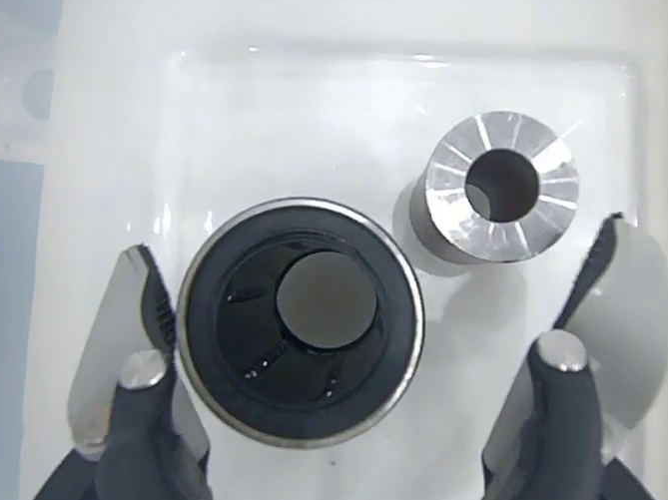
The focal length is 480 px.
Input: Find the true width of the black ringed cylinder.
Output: about 5.0 cm
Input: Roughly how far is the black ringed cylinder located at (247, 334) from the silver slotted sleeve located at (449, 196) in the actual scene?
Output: about 5.8 cm
